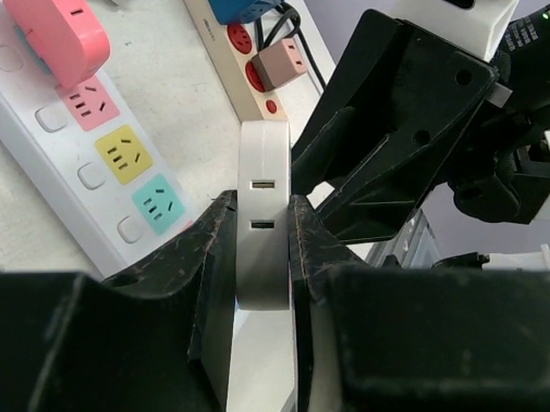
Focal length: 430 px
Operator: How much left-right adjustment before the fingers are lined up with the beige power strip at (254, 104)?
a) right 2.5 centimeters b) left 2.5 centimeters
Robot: b
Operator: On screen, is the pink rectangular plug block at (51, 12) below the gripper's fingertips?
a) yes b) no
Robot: b
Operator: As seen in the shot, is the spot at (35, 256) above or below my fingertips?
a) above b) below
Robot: b
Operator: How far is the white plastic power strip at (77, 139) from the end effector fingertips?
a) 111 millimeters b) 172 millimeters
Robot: b
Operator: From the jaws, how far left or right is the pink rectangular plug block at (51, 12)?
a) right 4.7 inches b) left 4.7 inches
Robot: b
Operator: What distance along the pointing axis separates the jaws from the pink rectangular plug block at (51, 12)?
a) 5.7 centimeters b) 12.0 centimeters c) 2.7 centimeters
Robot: b
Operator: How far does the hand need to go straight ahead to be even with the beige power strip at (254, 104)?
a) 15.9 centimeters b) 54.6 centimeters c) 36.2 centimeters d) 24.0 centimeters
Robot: d
